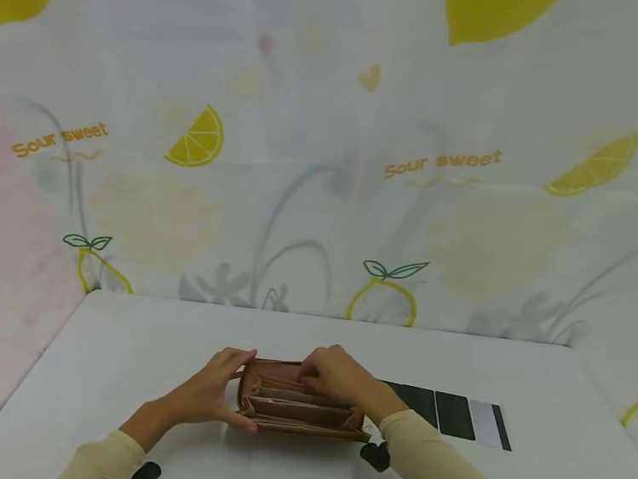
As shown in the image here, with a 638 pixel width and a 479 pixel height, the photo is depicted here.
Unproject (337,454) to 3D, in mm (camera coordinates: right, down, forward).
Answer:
(27, 347, 569)

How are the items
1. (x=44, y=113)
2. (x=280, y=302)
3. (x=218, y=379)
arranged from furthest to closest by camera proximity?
1. (x=280, y=302)
2. (x=44, y=113)
3. (x=218, y=379)

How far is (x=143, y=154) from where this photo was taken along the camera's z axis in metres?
0.612

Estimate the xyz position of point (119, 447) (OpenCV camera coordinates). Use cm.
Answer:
(-21.6, 25.2, 39.6)

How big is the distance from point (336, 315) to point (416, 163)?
35.1cm

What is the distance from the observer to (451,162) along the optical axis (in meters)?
0.619

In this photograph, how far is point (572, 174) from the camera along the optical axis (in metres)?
0.633

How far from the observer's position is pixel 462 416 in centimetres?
65.0

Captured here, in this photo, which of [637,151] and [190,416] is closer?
[190,416]

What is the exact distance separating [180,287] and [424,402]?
0.495 meters

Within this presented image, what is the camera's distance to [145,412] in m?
0.461

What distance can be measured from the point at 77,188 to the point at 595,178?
807 millimetres

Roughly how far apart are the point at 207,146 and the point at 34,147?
0.278 meters

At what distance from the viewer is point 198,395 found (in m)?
0.480

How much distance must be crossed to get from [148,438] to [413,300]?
52.6 cm

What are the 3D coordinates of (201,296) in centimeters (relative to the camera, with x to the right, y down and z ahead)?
(-23.6, 12.7, 78.0)

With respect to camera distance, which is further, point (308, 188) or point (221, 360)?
point (308, 188)

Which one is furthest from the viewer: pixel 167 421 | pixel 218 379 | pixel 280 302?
pixel 280 302

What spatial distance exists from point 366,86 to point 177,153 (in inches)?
11.61

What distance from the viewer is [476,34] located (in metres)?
0.516

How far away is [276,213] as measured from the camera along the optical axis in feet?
2.209

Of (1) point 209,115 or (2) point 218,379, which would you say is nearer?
(2) point 218,379

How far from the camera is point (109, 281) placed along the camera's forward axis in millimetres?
769
